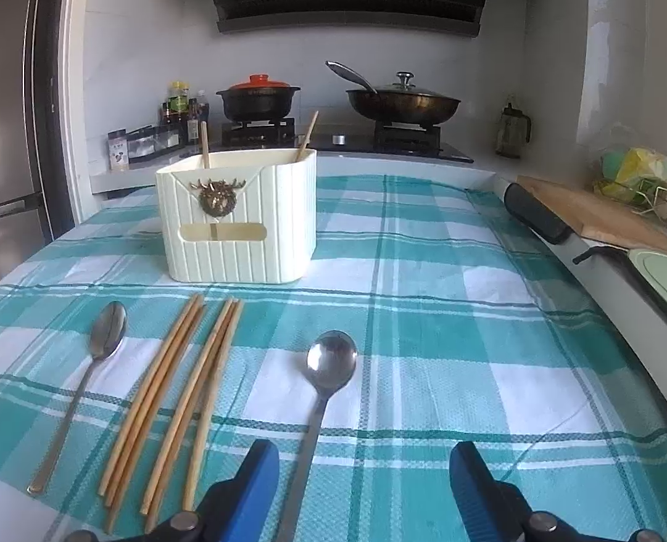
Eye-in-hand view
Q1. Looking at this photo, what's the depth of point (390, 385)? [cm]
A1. Roughly 25.5 centimetres.

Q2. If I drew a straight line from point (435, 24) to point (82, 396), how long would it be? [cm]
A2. Roughly 134.3 centimetres.

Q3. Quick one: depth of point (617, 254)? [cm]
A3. Roughly 32.9 centimetres.

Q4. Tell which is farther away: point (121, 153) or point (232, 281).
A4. Point (121, 153).

